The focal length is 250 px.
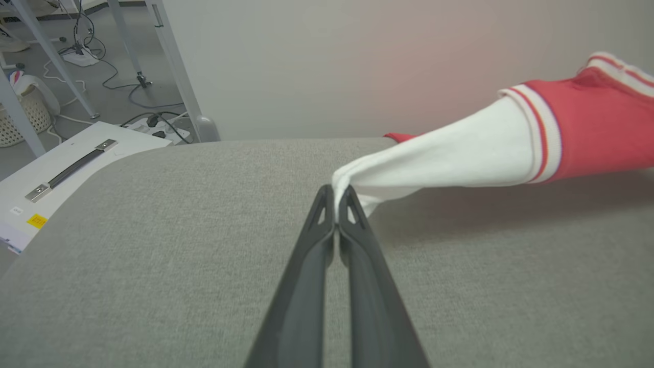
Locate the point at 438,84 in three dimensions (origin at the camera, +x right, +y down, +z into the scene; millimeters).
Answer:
(200, -165, 445)

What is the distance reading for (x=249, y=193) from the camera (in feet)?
0.720

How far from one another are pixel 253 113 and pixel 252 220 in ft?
1.128

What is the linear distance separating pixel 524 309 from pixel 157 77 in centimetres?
138.0

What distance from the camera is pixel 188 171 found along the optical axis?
0.243m

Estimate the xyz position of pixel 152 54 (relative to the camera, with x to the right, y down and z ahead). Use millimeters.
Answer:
(-901, -629, 1255)

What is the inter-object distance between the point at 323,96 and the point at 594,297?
427 mm

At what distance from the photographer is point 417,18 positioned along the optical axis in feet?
1.218

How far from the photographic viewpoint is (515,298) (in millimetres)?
160

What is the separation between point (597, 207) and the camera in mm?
221

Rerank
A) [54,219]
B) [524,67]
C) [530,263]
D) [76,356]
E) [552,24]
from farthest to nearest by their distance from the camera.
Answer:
[524,67], [552,24], [54,219], [530,263], [76,356]

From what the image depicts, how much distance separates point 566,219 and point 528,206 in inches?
1.23

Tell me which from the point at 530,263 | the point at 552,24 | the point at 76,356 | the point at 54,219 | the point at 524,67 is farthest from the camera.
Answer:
the point at 524,67

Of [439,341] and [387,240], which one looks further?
[387,240]

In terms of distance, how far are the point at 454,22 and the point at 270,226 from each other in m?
0.407

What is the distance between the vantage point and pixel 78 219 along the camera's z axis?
20.7 centimetres

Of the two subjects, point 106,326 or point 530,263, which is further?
point 530,263

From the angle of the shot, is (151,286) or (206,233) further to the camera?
(206,233)

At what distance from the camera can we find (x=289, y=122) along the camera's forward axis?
0.505m

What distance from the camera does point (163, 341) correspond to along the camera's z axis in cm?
14.1

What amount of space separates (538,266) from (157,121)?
39.73 inches

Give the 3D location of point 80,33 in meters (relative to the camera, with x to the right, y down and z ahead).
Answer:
(-1.291, -0.749, 1.223)

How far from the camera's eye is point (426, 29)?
38.2cm
